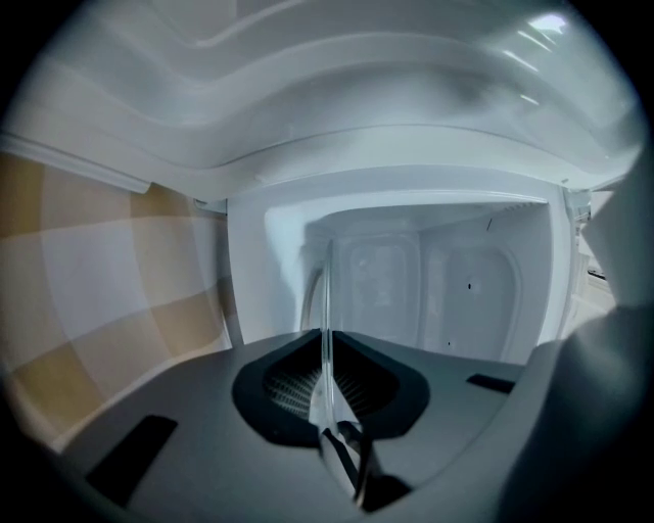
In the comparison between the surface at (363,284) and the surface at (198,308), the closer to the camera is the surface at (198,308).
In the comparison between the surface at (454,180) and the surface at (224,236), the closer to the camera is the surface at (454,180).
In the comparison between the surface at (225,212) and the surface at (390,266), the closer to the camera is the surface at (225,212).
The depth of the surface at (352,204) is nine centimetres.
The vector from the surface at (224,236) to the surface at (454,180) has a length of thirteen centimetres.
